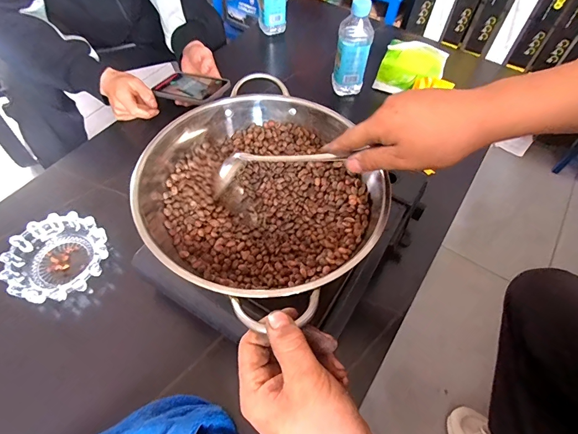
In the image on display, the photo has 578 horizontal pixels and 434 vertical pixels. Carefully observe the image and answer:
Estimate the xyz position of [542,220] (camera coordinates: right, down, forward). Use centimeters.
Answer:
(91.3, 1.1, 128.9)

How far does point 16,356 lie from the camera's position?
569 mm

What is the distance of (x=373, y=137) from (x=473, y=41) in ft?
3.307

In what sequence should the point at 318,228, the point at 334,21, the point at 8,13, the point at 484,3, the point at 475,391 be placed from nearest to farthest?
the point at 318,228 → the point at 8,13 → the point at 475,391 → the point at 484,3 → the point at 334,21

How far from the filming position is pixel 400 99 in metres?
0.315

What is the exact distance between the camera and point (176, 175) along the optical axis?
42.1 centimetres

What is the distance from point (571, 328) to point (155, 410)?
0.565m

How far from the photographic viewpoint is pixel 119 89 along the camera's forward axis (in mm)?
619

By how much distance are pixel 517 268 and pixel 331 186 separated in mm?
1198

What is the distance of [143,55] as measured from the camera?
901 mm

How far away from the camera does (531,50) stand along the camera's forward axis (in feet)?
3.344

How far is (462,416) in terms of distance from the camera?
787mm

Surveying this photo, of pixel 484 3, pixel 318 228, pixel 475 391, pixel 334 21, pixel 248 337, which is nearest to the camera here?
pixel 248 337

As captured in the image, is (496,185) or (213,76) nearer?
(213,76)

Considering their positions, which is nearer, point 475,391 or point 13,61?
point 13,61

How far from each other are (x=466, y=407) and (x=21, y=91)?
1146mm

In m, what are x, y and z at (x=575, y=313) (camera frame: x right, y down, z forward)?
(0.416, 0.140, 0.520)

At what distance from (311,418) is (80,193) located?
21.26 inches

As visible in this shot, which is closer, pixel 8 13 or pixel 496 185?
pixel 8 13

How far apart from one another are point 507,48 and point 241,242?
110.2 cm

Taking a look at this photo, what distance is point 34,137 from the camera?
761 millimetres

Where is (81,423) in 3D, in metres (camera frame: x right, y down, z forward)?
(-0.328, 0.327, 0.565)

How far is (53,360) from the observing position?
23.59 inches
